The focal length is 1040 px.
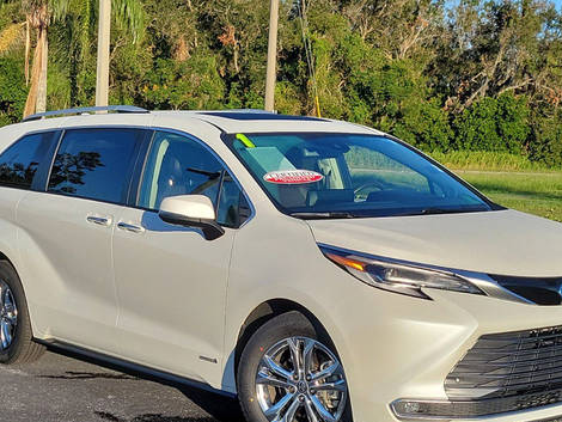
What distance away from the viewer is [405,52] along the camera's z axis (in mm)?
59697

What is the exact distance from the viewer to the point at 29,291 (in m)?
7.06

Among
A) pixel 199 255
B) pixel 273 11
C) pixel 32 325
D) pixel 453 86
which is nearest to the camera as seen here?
pixel 199 255

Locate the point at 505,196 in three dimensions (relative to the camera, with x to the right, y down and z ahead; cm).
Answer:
(654, -42, 3040)

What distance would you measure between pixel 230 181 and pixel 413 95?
5058 cm

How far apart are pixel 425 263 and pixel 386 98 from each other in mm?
50989

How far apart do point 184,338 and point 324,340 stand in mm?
1101

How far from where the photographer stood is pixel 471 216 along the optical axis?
5.75 meters

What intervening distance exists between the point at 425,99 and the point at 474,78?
2939 millimetres

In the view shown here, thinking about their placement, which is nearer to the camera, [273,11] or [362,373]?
[362,373]

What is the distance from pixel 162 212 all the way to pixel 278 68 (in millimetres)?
49752

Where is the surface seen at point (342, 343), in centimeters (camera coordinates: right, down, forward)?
(29, 63, 494)

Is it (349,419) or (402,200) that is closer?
(349,419)

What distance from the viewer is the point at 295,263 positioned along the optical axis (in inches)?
206

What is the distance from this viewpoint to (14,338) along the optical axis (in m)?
7.24

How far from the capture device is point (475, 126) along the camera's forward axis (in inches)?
2222

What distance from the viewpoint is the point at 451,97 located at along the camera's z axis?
194 feet

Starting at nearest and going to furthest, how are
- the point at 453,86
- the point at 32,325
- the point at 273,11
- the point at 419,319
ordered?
the point at 419,319, the point at 32,325, the point at 273,11, the point at 453,86

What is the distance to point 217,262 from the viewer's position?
5.63 m

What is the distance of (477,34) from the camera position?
191ft

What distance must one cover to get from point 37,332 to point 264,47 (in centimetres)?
5013

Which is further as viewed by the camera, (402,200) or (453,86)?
(453,86)

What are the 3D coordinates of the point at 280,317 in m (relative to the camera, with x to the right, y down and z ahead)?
(0.00, 0.54, 5.28)
